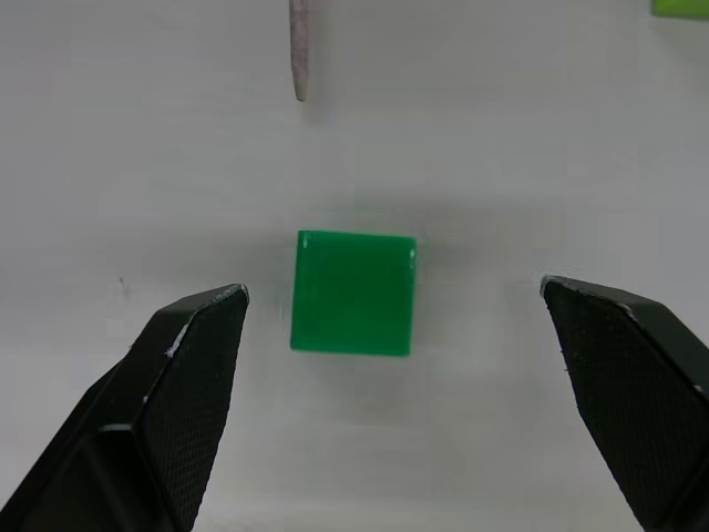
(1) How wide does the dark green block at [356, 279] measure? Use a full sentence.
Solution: For the dark green block at [356, 279], the width is 2.8 centimeters.
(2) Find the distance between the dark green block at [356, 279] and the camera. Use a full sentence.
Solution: The range from the camera to the dark green block at [356, 279] is 10.2 centimeters.
